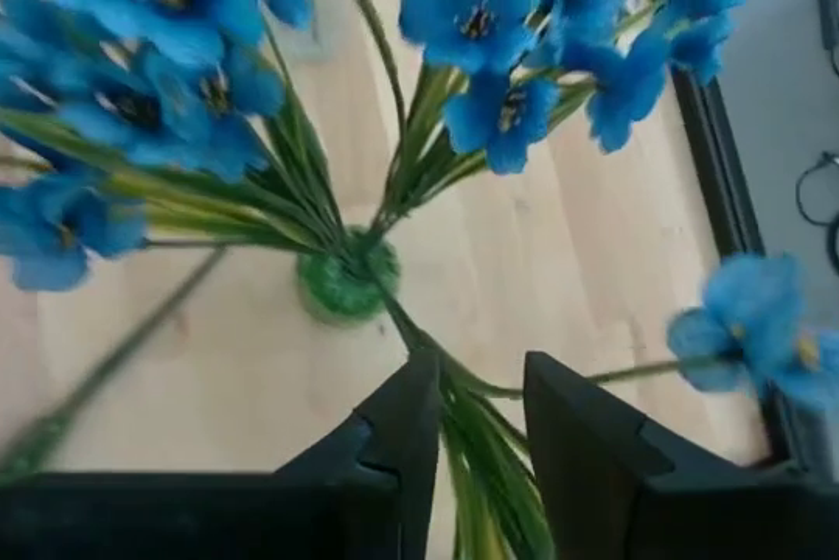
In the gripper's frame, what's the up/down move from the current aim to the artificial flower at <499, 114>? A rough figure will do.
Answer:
Up by 5 centimetres
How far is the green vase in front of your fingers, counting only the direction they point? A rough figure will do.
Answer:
19 centimetres
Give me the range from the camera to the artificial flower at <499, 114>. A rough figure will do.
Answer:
14 centimetres
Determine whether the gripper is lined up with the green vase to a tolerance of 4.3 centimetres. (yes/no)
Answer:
No
